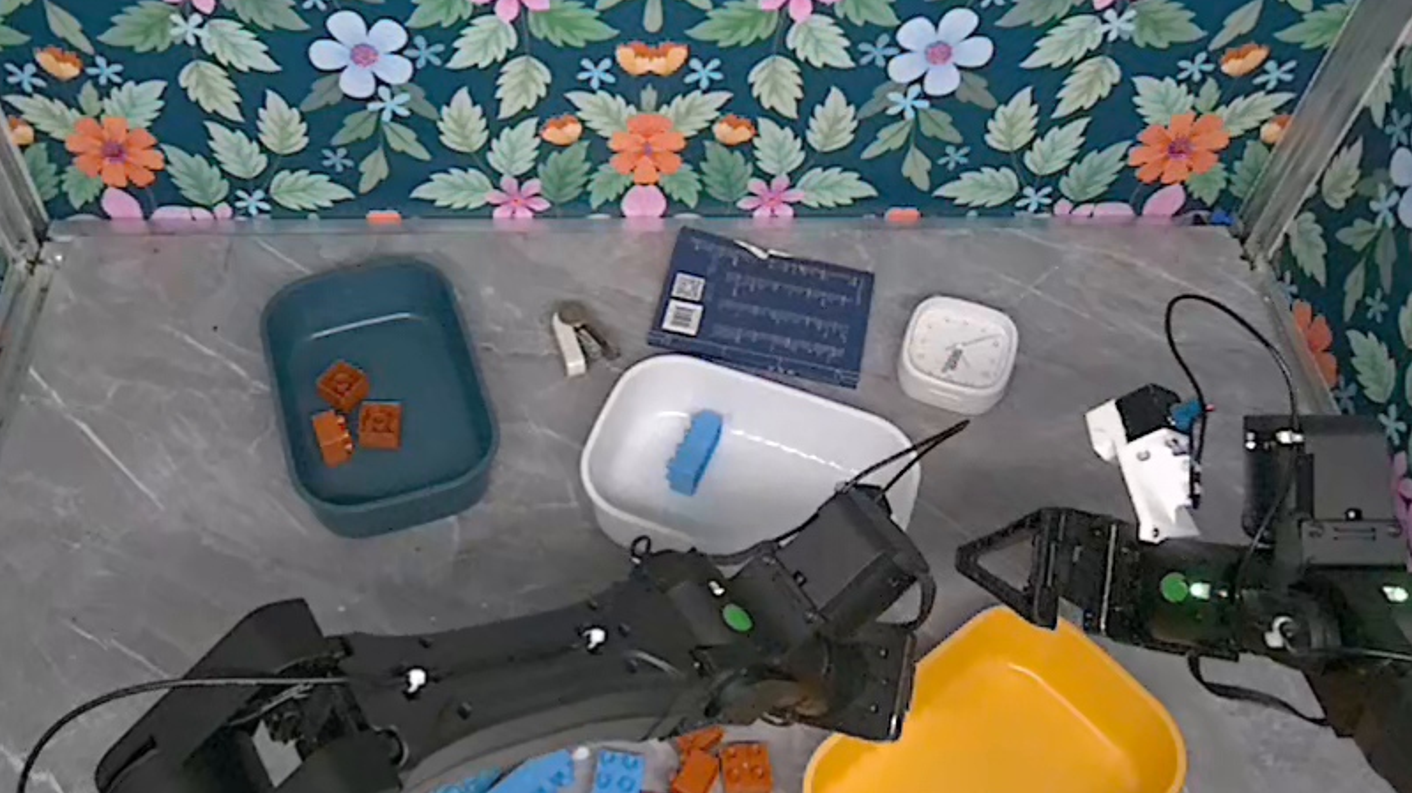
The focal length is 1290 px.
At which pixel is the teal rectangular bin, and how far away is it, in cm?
(387, 415), 106.1 cm
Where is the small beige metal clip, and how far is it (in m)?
(576, 327), 1.119 m
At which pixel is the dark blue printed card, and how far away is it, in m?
(723, 297), 1.148 m
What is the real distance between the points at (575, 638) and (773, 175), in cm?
74.0
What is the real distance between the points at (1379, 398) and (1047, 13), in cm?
43.1
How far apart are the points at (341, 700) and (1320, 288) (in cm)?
104.5
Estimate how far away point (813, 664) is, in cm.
69.7
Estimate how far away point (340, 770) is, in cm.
46.1
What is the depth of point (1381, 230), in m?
1.095
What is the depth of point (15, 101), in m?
1.149
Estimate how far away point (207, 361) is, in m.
1.124
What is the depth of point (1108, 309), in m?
1.163
